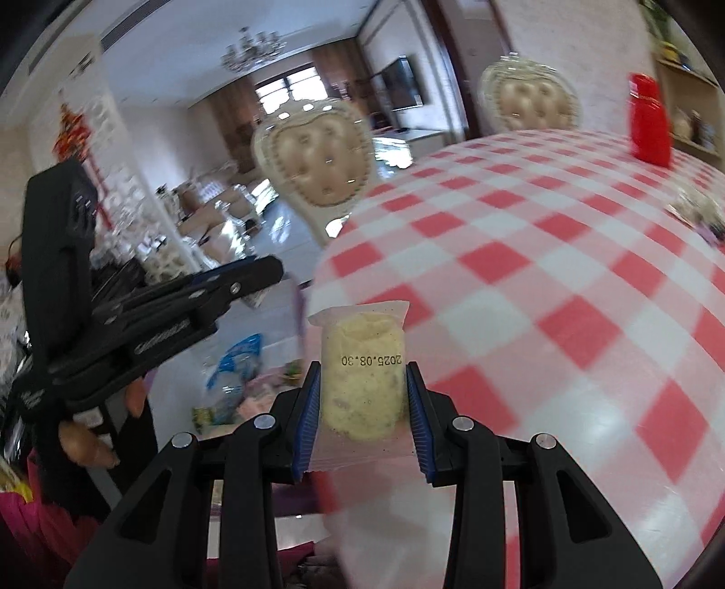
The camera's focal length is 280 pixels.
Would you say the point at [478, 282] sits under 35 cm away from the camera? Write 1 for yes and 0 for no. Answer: 1
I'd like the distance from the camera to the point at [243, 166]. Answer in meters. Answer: The point at [243, 166] has a depth from the camera of 4.621 m.
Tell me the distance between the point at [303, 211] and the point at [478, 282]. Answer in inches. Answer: The straight-line distance between the point at [303, 211] and the point at [478, 282] is 36.5 in.
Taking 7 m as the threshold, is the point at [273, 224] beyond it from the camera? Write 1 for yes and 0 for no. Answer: 0
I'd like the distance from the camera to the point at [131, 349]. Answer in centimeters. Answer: The depth of the point at [131, 349] is 7.6 cm.
